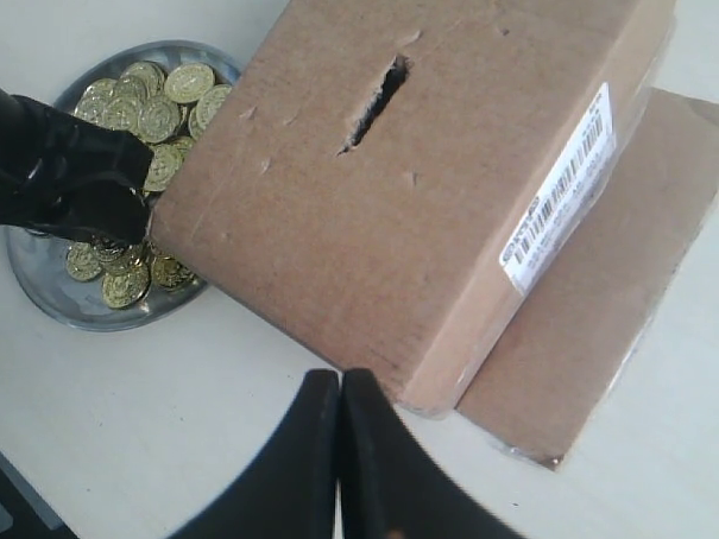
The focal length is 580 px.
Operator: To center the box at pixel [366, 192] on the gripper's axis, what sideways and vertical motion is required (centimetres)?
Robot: Shift 1.3 centimeters to the right and 1.6 centimeters up.
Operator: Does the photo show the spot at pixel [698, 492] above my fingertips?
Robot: No.
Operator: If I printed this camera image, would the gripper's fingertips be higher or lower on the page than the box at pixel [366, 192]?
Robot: The gripper's fingertips are lower in the camera image.
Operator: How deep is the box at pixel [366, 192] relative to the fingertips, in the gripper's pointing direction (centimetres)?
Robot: About 10.9 centimeters along the axis.
